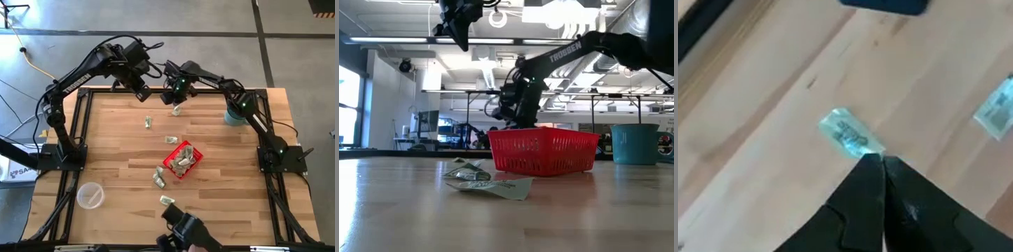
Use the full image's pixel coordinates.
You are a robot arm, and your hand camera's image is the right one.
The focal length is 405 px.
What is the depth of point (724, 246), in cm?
38.0
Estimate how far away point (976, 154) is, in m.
0.39
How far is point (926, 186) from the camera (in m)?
0.09
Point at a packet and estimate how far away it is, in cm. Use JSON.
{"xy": [849, 132], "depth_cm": 38.8}
